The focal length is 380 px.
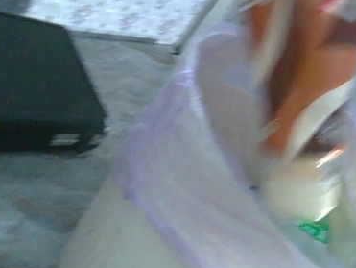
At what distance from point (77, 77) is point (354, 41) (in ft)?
1.537

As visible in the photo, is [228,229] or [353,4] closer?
[353,4]

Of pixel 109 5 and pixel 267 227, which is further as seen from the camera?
pixel 109 5

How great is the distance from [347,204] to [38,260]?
34.1 centimetres

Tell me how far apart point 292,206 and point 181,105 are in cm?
9.1

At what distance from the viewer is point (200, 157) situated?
209 mm

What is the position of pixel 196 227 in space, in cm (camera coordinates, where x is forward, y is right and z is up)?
(21.5, 1.1, -5.4)

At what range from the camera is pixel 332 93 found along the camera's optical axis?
0.485ft

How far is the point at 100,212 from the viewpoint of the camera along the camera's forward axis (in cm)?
32.3

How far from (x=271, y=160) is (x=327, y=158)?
0.024 metres

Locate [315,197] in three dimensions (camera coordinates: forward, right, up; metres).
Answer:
(0.159, 0.061, -0.028)

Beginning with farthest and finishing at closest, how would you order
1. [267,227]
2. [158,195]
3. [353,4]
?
[158,195]
[267,227]
[353,4]

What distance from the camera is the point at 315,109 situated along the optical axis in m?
0.149

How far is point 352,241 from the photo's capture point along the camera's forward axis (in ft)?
1.138

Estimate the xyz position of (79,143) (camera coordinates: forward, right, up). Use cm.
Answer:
(52.7, -13.2, -1.4)

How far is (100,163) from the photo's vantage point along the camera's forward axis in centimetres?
56.4

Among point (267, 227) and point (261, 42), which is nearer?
point (261, 42)

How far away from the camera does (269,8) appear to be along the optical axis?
0.146 metres

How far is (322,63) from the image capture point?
5.62 inches

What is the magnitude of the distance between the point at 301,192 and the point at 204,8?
0.816m

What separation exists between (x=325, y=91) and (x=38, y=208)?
404mm

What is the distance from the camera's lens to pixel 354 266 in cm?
32.9

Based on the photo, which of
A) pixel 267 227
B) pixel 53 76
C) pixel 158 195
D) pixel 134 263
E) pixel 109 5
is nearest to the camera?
pixel 267 227
